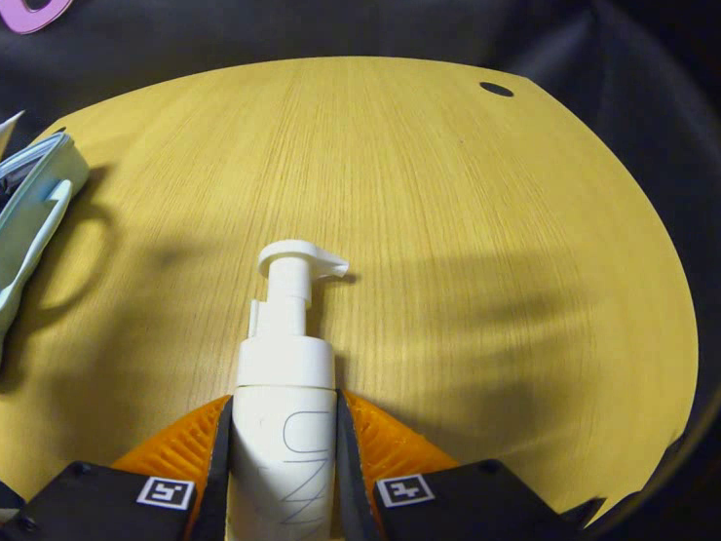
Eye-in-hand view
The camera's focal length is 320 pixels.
- range to the white pump bottle at pixel (285, 421): 4.1 in
- range to the tube at pixel (284, 474): 3.6 in
- range to the table at pixel (441, 206): 9.0 in
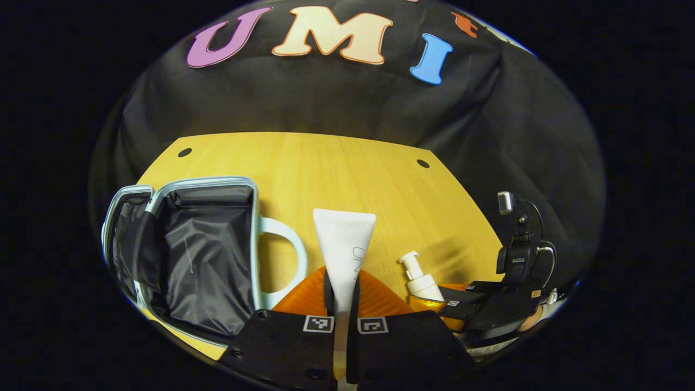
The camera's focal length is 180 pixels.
- range to the surface at (482, 211): 31.4 in
- range to the surface at (227, 177): 9.5 in
- range to the surface at (318, 153): 19.0 in
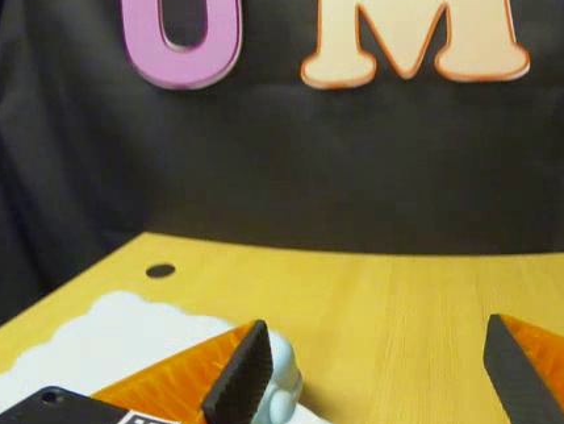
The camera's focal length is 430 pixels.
- range to the wooden table at pixel (401, 323): 20.9 in
- range to the surface at (30, 77): 32.5 in
- range to the surface at (176, 278): 28.0 in
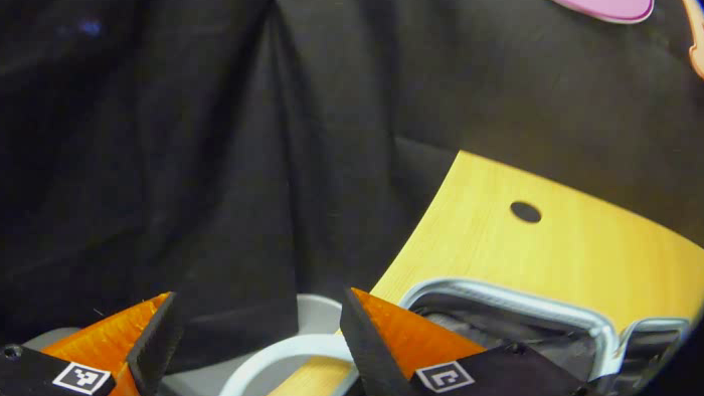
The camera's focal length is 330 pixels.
- range to the suitcase at pixel (514, 309): 8.7 in
- range to the surface at (193, 34): 15.6 in
- range to the table at pixel (525, 212): 17.1 in
